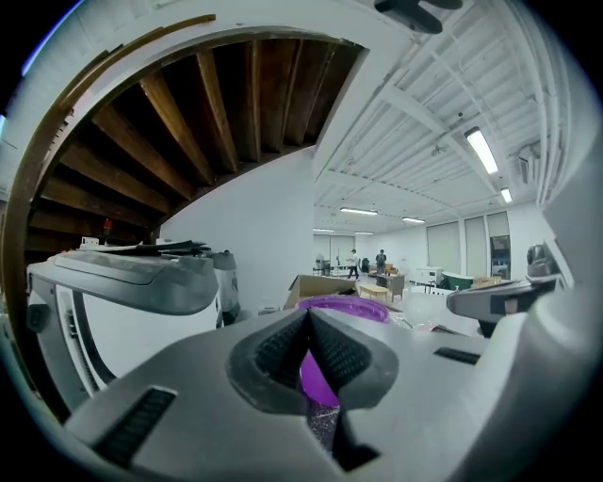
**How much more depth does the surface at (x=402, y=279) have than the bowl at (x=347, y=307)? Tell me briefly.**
About 325 cm further away.

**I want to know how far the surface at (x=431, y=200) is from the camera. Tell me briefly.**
299 cm.

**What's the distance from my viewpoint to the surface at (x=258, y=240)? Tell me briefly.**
I'd estimate 143 cm.

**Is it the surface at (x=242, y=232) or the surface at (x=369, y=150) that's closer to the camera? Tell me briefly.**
It's the surface at (x=242, y=232).

